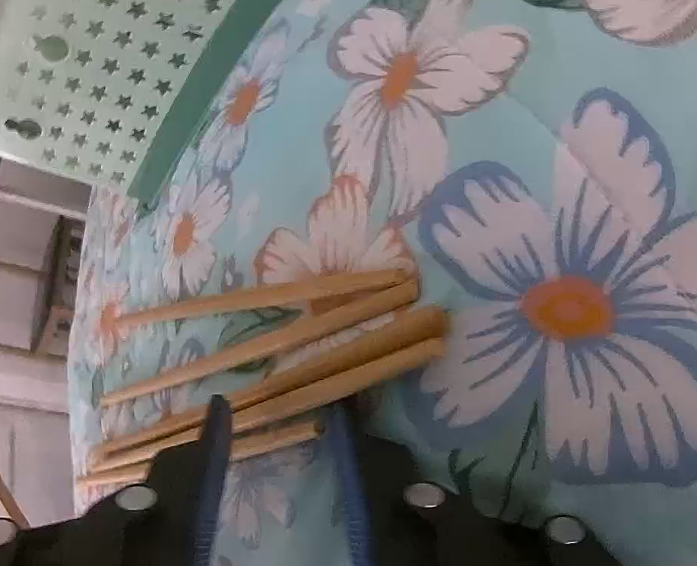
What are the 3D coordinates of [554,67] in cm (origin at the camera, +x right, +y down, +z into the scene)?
(4.6, -4.6, 8.7)

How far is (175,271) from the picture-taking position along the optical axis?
0.664ft

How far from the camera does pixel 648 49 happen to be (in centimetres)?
7.3

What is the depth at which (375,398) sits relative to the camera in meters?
0.103

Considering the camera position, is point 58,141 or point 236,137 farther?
point 58,141

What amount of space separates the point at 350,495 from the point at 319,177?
9.1 centimetres

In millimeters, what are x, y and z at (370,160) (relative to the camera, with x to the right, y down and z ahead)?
(6, -32, 121)

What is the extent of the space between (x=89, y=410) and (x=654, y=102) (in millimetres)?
328

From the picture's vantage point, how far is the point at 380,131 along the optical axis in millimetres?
120

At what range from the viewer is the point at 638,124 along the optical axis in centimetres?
7.3

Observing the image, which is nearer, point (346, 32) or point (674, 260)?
point (674, 260)

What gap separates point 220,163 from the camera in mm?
185

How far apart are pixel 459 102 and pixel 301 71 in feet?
0.247

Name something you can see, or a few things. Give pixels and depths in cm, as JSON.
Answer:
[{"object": "basket", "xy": [105, 24], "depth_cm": 18.7}]

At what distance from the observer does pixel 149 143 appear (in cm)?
25.4

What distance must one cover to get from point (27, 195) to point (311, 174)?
1380mm

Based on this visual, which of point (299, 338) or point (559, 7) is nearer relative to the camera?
point (559, 7)

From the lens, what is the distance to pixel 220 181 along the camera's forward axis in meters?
0.182
